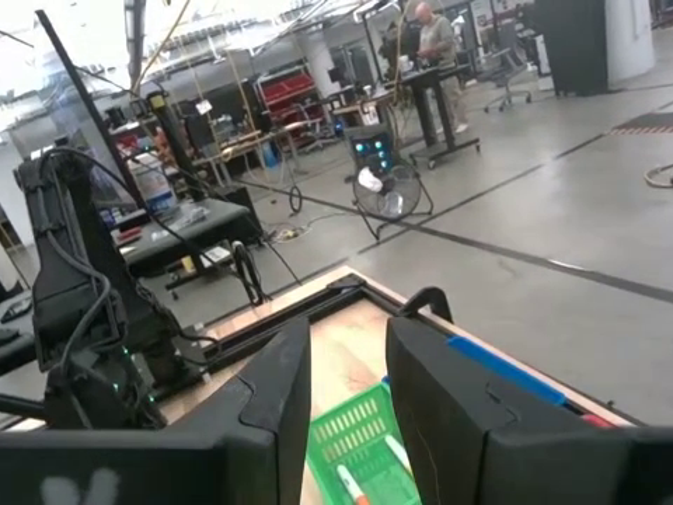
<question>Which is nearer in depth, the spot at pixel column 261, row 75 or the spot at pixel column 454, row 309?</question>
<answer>The spot at pixel column 454, row 309</answer>
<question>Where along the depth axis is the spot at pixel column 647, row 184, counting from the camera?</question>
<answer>About 2.92m</answer>
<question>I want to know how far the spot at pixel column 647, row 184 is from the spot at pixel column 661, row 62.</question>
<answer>About 3.00m</answer>
